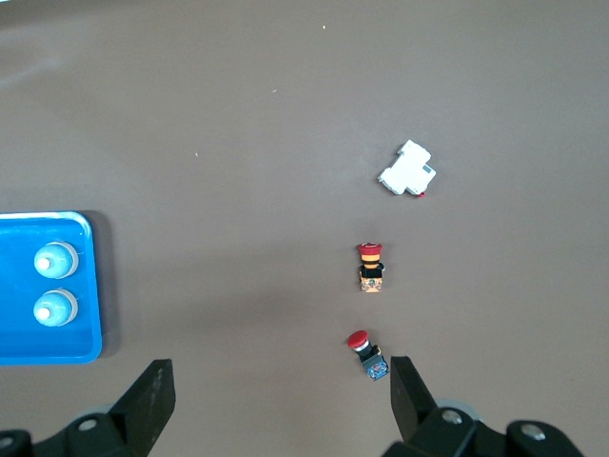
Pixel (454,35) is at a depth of 22.8 in.
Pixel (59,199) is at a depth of 25.0 in.
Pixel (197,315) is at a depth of 25.4 in.
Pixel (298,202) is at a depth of 24.3 in.
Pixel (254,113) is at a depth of 23.9 in.
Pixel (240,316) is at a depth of 25.3 in.
